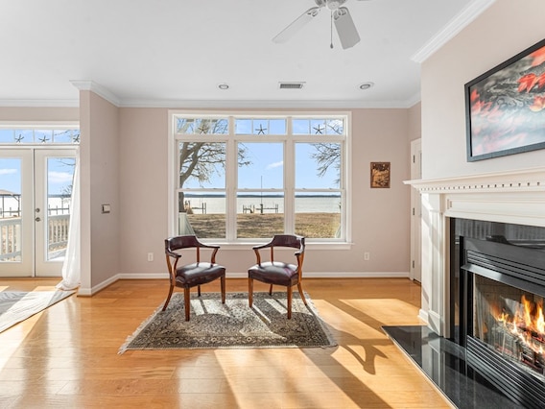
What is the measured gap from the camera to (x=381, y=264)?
174 inches

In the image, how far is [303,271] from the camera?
437cm

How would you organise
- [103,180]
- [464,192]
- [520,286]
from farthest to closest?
[103,180] → [464,192] → [520,286]

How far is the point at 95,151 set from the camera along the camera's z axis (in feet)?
12.2

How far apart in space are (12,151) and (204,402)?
4.74m

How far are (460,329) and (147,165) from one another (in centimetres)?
424

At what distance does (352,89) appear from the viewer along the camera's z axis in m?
3.90

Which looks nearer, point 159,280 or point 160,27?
point 160,27

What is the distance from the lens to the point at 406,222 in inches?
173

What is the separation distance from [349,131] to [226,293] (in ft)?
9.67

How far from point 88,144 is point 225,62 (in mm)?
2013

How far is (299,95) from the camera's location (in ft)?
13.4

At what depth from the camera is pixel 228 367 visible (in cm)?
213

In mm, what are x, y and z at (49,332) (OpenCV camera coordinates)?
(-2080, 1193, 2653)

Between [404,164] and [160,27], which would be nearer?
[160,27]

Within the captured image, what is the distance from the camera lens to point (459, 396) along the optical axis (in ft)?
5.80

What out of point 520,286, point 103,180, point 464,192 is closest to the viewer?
point 520,286

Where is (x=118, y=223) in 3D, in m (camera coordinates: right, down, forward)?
(-2.31, 0.28, 4.27)

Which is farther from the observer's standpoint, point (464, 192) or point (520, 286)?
point (464, 192)

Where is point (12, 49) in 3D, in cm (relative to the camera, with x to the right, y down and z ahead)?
(-259, -154, 283)

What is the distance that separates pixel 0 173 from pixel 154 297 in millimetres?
3186

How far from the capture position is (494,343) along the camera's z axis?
82.3 inches

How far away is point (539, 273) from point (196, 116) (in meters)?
4.23
